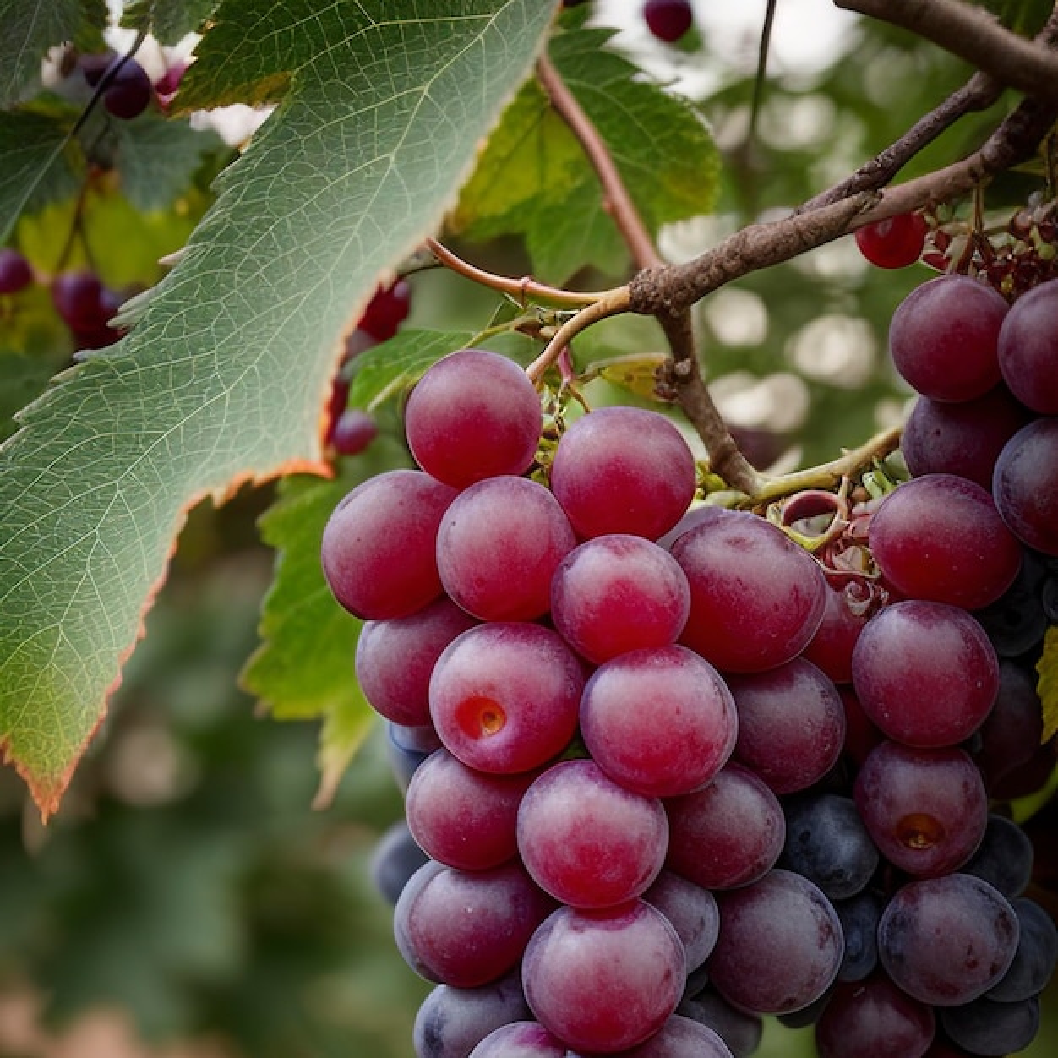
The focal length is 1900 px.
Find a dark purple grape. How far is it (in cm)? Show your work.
Location: (776, 945)
Endpoints: (754, 1011), (798, 874)
Apparent span = sqrt((798 - 754)^2 + (1011 - 874)^2) = 144 px
Physical span ≈ 2.1 cm
Depth = focal length * physical span / apparent span = 1900 * 2.1 / 144 = 27.7 cm
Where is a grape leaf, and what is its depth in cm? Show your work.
Location: (565, 178)
Endpoints: (457, 232), (690, 107)
Apparent span = sqrt((690 - 457)^2 + (232 - 107)^2) = 264 px
Physical span ≈ 6.1 cm
Depth = focal length * physical span / apparent span = 1900 * 6.1 / 264 = 43.9 cm
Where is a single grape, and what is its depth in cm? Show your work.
Location: (747, 592)
Endpoints: (710, 507), (779, 663)
Apparent span = sqrt((779 - 710)^2 + (663 - 507)^2) = 171 px
Physical span ≈ 2.5 cm
Depth = focal length * physical span / apparent span = 1900 * 2.5 / 171 = 27.8 cm
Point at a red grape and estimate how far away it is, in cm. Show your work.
Location: (474, 418)
Endpoints: (409, 445), (536, 392)
Apparent span = sqrt((536 - 409)^2 + (445 - 392)^2) = 138 px
Physical span ≈ 2.0 cm
Depth = focal length * physical span / apparent span = 1900 * 2.0 / 138 = 27.5 cm
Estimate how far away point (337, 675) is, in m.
0.44
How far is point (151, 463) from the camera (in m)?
0.26
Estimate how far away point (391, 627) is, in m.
0.30
